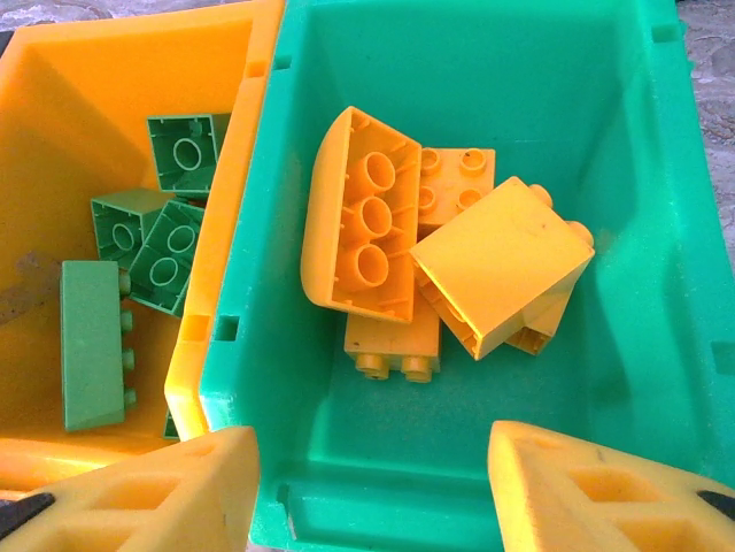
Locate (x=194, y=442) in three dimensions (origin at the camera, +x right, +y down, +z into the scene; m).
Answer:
(-0.032, 0.030, 0.082)

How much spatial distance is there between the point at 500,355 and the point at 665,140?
0.09m

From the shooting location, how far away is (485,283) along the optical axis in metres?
0.12

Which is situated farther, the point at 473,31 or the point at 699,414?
the point at 473,31

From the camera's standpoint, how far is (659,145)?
11.2 cm

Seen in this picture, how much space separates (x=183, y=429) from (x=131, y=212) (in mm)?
116

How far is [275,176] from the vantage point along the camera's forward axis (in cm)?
12.9

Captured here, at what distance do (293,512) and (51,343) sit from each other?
0.456 feet

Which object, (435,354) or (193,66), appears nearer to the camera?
(435,354)

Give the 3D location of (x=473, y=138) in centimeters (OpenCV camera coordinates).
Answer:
(4.6, -6.1, 19.8)

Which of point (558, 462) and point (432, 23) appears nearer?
point (558, 462)

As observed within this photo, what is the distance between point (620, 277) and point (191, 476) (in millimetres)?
125

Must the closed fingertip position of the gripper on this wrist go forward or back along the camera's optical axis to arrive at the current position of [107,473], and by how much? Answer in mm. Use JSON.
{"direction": "back", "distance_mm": 23}

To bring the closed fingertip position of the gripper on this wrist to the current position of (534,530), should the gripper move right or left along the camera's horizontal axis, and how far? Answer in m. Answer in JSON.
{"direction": "right", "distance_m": 0.025}

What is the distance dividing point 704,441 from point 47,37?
0.823 ft

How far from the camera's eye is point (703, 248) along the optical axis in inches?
3.93

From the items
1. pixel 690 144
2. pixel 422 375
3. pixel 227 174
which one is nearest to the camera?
pixel 690 144

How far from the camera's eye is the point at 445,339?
0.18 metres

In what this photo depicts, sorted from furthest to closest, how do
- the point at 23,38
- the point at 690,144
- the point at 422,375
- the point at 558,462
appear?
the point at 23,38 → the point at 422,375 → the point at 690,144 → the point at 558,462

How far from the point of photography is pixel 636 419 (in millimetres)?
120

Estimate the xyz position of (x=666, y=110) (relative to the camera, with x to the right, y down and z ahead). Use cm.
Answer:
(7.6, -4.2, 11.4)

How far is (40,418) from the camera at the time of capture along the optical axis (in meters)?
0.19

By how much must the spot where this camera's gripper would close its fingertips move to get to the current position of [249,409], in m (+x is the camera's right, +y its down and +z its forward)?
(-0.032, -0.001, 0.022)

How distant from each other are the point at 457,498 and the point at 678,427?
2.23 inches

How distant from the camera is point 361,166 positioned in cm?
14.0

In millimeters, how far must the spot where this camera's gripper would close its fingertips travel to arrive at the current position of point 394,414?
81

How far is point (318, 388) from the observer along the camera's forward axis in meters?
0.17
